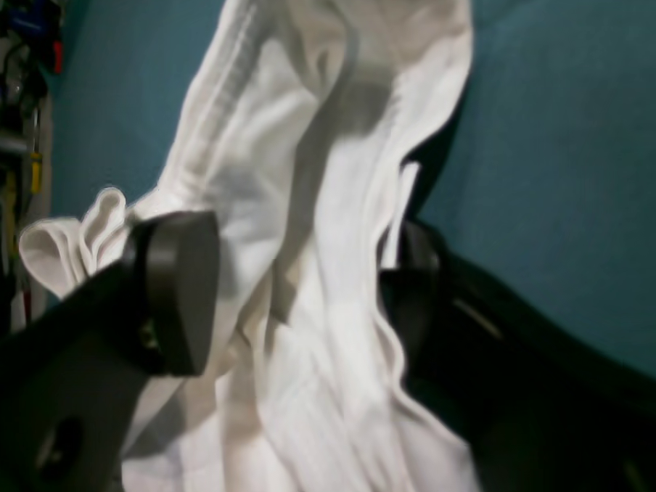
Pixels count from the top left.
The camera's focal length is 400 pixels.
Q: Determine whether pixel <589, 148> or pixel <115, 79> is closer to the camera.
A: pixel <589, 148>
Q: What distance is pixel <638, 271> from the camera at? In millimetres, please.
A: 87
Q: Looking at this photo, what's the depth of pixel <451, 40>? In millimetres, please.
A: 106
